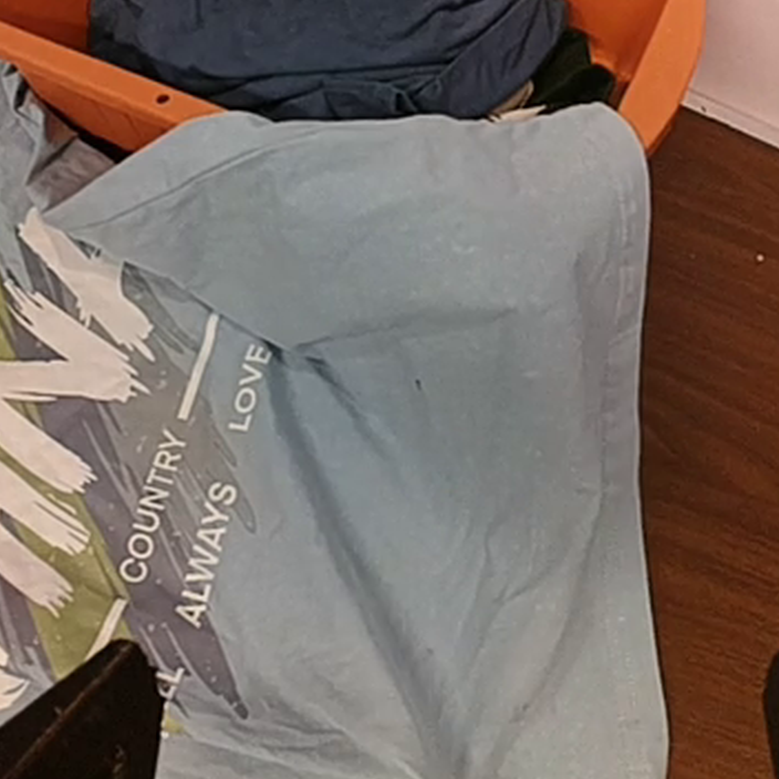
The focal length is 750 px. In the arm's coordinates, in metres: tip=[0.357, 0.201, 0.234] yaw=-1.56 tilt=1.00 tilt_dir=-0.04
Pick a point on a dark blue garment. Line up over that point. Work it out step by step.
Dark blue garment: pixel (286, 12)
Going straight down, the gripper lands at: (422, 715)
Gap right in the picture ≈ -0.081 m
Gap up in the picture ≈ 0.337 m
Picture right, in the arm's axes = (cos(yaw), sin(yaw)) = (cos(-1.56), sin(-1.56)) = (0.011, -1.000)
Picture up, in the arm's axes = (-sin(yaw), cos(yaw)) = (1.000, 0.011)
Move = gap right · picture right + gap up · picture up = -0.081 · (0.011, -1.000) + 0.337 · (1.000, 0.011) = (0.336, 0.085) m
Target = tip + move = (0.357, 0.201) + (0.336, 0.085) = (0.693, 0.286) m
Distance to move = √(0.336² + 0.085²) = 0.347 m
Lined up already (within 0.02 m)? 0.347 ≥ 0.02, so no
